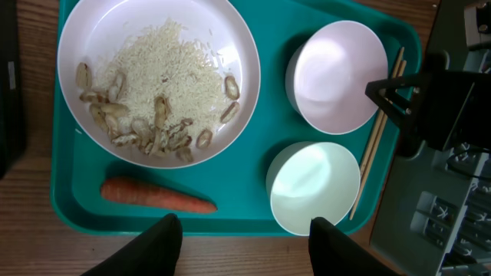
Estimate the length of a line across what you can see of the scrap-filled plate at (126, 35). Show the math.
Actual size ≈ 18.4 cm
Edge pixels: (60, 84), (259, 84)
Size in the image = 259 - 60 = 199 px
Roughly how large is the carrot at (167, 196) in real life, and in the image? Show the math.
Actual size ≈ 11.6 cm
Edge pixels: (101, 187), (209, 202)
Size in the image = √((209 - 101)² + (202 - 187)²) = 109 px
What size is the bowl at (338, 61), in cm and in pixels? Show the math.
Actual size ≈ 11.3 cm
Edge pixels: (301, 114), (379, 40)
Size in the image = √((379 - 301)² + (114 - 40)²) = 108 px
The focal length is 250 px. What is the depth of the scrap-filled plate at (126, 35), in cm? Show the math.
Depth = focal length · actual size / size in the image = 250 · 18.4 / 199 = 23.1 cm
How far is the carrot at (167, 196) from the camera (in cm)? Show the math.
Depth = focal length · actual size / size in the image = 250 · 11.6 / 109 = 26.6 cm
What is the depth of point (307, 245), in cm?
37.4
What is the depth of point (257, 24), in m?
0.27
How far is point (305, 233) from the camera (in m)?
0.30
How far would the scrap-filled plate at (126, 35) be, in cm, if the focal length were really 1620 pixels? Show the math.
Depth = focal length · actual size / size in the image = 1620 · 18.4 / 199 = 149.8 cm
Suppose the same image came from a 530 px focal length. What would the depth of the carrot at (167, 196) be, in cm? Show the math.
Depth = focal length · actual size / size in the image = 530 · 11.6 / 109 = 56.4 cm
